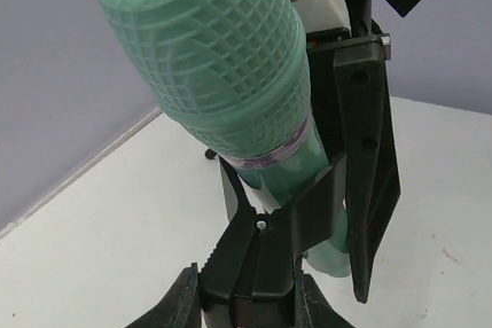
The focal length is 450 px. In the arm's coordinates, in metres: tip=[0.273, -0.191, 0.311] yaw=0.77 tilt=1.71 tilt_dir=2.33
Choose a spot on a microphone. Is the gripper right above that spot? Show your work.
Microphone: at (204, 18)
Spot straight below the gripper: (253, 284)
Gap right in the picture ≈ -0.001 m
Gap up in the picture ≈ 0.003 m
Picture right, in the arm's axes = (cos(yaw), sin(yaw)) = (cos(0.77), sin(0.77)) = (0.718, 0.696)
Picture up, in the arm's axes = (-sin(yaw), cos(yaw)) = (-0.696, 0.718)
Move = gap right × picture right + gap up × picture up = -0.001 × (0.718, 0.696) + 0.003 × (-0.696, 0.718) = (-0.003, 0.001) m
Target = tip + move = (0.273, -0.191) + (-0.003, 0.001) = (0.270, -0.190) m
Distance to move = √((-0.003)² + 0.001²) = 0.003 m
Lined up (within 0.02 m)? 0.003 < 0.02, so yes
